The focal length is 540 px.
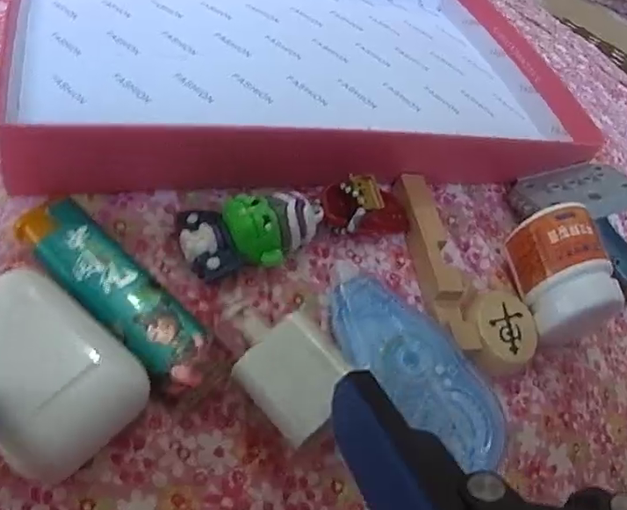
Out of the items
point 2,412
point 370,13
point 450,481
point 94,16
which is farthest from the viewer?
point 370,13

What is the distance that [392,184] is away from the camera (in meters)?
0.218

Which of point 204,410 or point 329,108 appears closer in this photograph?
point 204,410

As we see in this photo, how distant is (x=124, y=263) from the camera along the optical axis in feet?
0.497

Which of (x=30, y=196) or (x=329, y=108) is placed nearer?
(x=30, y=196)

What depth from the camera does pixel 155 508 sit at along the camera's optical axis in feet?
0.403

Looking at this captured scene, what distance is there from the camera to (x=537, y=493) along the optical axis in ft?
0.530

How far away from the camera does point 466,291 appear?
0.188m

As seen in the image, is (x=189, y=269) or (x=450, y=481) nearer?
(x=450, y=481)

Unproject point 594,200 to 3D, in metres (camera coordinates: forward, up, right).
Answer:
(0.220, 0.022, 0.129)

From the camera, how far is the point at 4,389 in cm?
10.9

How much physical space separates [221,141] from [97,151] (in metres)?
0.039

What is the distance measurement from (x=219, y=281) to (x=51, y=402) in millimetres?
70

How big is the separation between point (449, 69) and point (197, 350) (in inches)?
9.22

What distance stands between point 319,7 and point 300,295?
20.3cm

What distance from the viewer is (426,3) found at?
1.137ft

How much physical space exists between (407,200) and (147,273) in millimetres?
103

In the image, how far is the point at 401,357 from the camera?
16.1cm

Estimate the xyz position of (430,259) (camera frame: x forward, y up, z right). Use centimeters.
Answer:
(19.1, -0.2, 4.3)

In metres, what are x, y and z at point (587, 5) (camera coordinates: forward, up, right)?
(0.883, 0.457, 0.574)

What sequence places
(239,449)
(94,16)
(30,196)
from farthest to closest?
(94,16) > (30,196) > (239,449)

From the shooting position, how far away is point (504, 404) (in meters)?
0.180

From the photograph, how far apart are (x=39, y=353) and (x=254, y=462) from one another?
64mm
